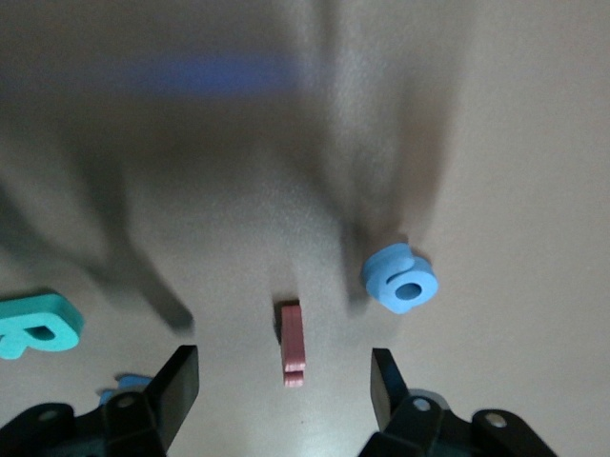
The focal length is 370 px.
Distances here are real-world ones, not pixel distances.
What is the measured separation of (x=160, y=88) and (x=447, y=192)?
0.091 meters

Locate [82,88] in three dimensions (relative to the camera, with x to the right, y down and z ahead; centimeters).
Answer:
(-5.3, -3.4, 8.6)

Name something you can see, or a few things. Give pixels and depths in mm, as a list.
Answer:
- small red letter (292, 343): 147 mm

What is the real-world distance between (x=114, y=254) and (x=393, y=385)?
103 mm

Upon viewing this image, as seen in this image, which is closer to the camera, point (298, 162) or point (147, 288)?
point (298, 162)

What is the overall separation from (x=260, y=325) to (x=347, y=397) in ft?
0.326

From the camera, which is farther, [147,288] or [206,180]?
[147,288]

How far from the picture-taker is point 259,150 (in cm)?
10.3

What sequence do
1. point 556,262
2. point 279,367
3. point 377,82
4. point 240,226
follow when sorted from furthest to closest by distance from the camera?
point 279,367 > point 556,262 > point 240,226 > point 377,82

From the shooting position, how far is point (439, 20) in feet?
0.281

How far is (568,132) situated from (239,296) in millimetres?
125

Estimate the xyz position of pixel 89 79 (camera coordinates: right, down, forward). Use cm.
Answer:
(-5.1, -3.6, 8.5)

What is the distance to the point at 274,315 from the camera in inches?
6.21

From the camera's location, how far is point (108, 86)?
0.284ft

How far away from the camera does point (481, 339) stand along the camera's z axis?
0.196 meters

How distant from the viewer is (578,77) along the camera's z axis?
0.100m

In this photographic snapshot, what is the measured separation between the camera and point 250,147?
10.2 cm

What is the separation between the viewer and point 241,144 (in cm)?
10.1
